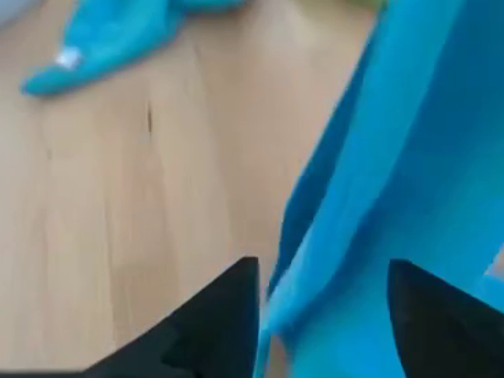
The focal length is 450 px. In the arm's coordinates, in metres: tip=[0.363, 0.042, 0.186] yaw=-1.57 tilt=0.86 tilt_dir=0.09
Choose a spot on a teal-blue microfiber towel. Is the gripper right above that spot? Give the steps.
Teal-blue microfiber towel: pixel (131, 13)
Going straight down, the gripper lands at: (339, 375)
Gap right in the image ≈ -0.184 m
Gap up in the image ≈ 0.324 m
Image right, in the arm's axes = (cos(yaw), sin(yaw)) = (cos(-1.57), sin(-1.57)) = (0.001, -1.000)
Image up, in the arm's axes = (-sin(yaw), cos(yaw)) = (1.000, 0.001)
Move = gap right · image right + gap up · image up = -0.184 · (0.001, -1.000) + 0.324 · (1.000, 0.001) = (0.324, 0.184) m
Target = tip + move = (0.363, 0.042) + (0.324, 0.184) = (0.687, 0.226) m
Length of the move = √(0.324² + 0.184²) = 0.373 m
Lined up (within 0.02 m)? 0.373 ≥ 0.02, so no
